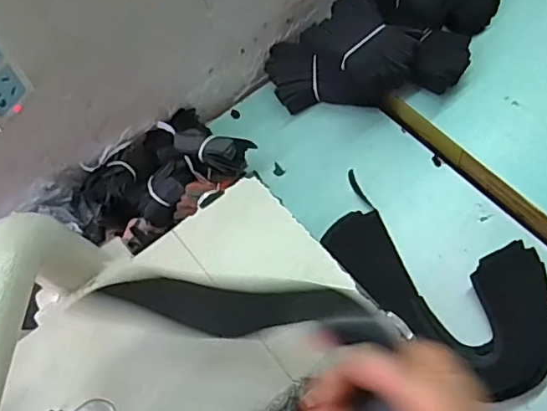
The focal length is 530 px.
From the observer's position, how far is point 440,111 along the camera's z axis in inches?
25.94

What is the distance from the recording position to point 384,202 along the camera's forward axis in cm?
63.0

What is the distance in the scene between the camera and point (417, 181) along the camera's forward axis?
63.7 cm

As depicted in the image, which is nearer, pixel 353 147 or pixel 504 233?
pixel 504 233

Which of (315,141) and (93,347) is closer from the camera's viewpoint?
(93,347)

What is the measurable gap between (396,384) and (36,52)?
1.370 feet

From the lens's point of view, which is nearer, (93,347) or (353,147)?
(93,347)

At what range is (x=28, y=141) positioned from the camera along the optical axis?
57.0 centimetres

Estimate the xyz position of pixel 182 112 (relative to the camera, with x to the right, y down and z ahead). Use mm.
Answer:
(-111, -116, 675)

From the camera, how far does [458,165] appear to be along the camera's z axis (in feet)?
2.116

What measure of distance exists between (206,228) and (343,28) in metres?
0.321

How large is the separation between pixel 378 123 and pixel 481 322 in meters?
0.277

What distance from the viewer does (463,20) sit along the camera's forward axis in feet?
2.266

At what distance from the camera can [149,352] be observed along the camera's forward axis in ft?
1.453

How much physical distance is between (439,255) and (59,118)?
0.433m

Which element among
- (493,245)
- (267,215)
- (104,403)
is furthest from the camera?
(493,245)

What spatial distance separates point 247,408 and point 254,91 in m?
0.447

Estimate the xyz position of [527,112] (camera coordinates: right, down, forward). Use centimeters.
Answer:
(32.2, -11.8, 63.9)

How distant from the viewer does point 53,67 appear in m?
0.525

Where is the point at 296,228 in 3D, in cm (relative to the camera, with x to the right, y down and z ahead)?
(2.2, 2.0, 47.5)

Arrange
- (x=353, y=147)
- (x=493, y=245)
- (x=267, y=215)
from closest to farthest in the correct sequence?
(x=267, y=215), (x=493, y=245), (x=353, y=147)

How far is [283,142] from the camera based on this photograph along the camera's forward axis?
0.689m

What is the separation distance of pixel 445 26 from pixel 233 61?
0.950ft
